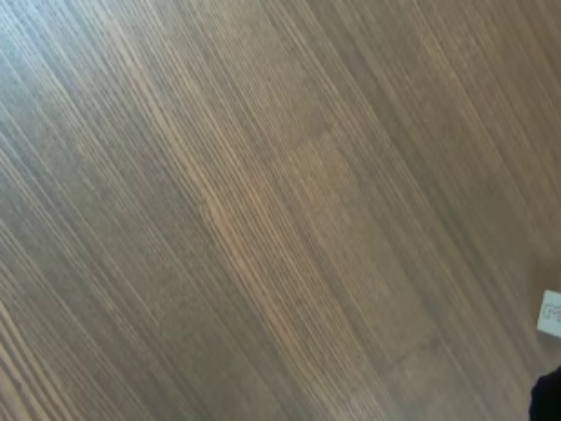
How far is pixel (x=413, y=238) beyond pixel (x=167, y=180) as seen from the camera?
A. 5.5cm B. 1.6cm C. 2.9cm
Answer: A
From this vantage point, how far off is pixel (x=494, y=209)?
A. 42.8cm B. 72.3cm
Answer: A
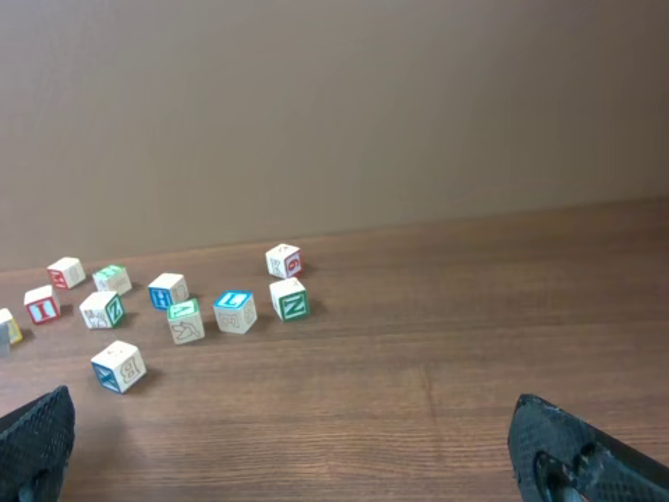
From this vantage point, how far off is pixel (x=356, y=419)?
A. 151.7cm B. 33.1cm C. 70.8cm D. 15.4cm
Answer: B
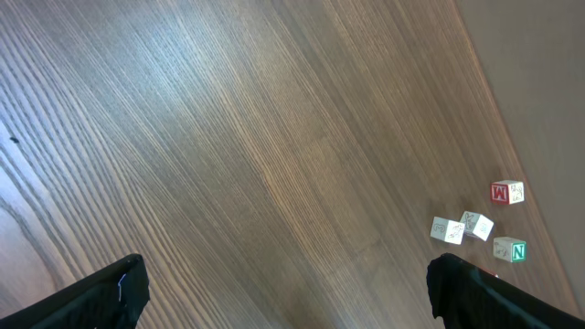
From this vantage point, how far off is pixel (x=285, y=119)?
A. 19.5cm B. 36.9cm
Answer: B
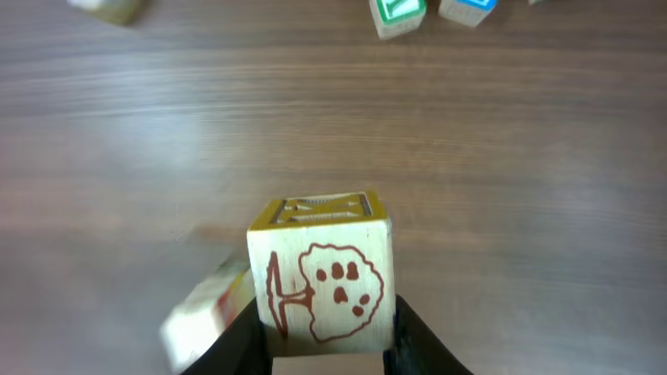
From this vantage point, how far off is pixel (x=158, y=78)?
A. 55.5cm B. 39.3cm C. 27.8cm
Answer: C
